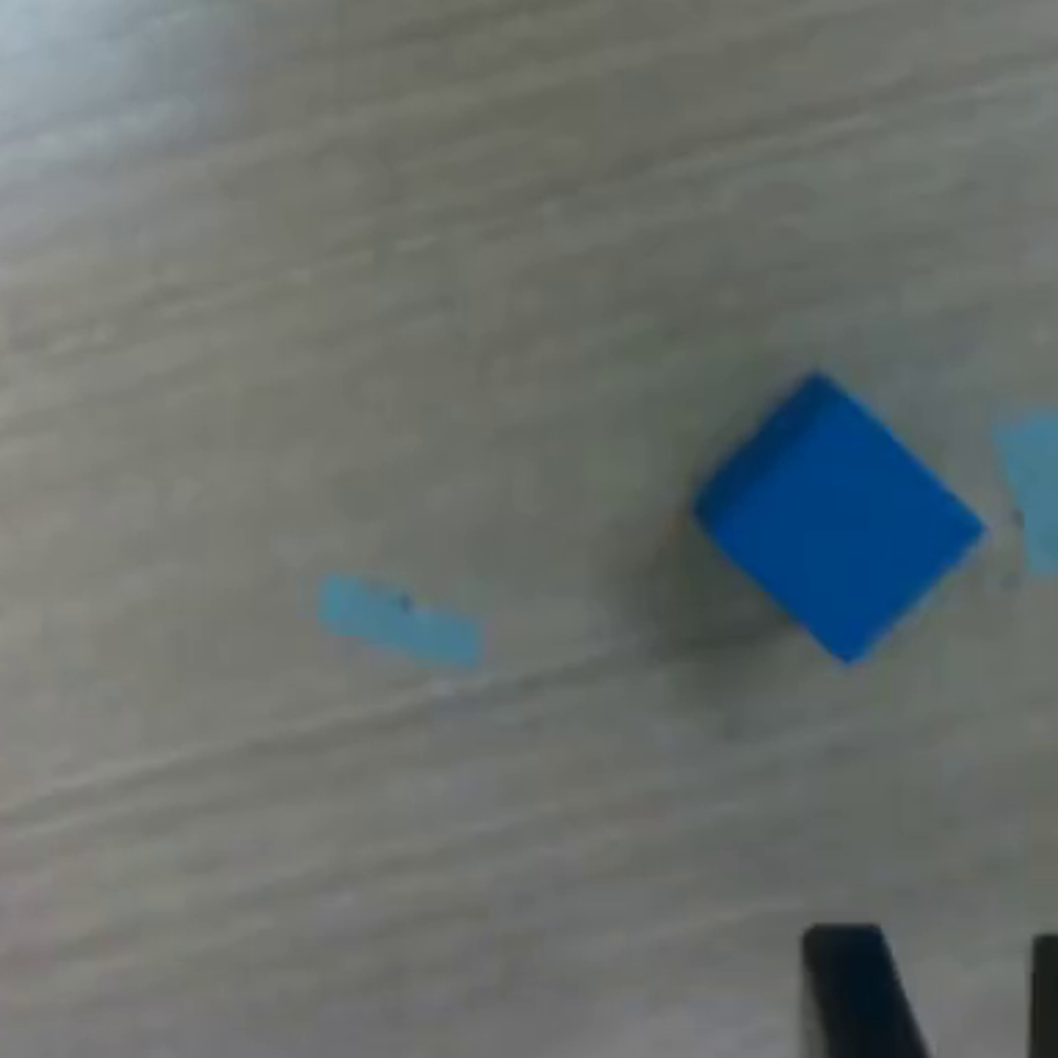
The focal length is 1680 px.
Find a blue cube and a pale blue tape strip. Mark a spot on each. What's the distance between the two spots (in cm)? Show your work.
Blue cube: at (838, 523), depth ≈ 21.0 cm
Pale blue tape strip: at (1034, 443), depth ≈ 23.3 cm
Offset in the image plane ≈ 3.2 cm
Depth offset = 23.3 - 21.0 = 2.3 cm
Straight-line distance = √(offset in the image plane² + depth offset²) = √(3.2² + 2.3²) = 3.9 cm
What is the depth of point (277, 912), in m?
0.242
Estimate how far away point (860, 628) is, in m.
0.213
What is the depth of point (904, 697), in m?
0.240
